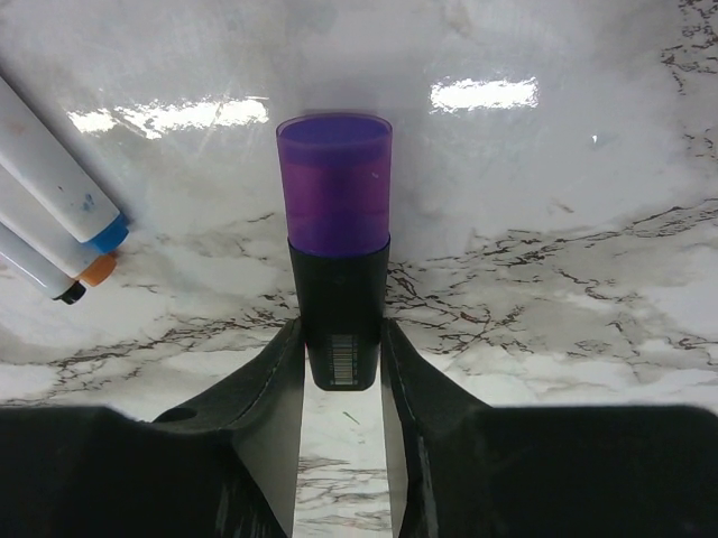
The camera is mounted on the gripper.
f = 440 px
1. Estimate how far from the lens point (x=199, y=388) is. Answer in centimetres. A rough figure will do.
19 centimetres
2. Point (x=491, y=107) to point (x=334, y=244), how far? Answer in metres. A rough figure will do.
0.05 metres
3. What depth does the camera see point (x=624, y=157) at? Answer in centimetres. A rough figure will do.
11 centimetres
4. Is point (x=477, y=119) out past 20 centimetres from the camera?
No
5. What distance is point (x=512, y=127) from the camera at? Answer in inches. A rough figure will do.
4 inches
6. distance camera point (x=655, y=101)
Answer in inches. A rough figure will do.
4 inches
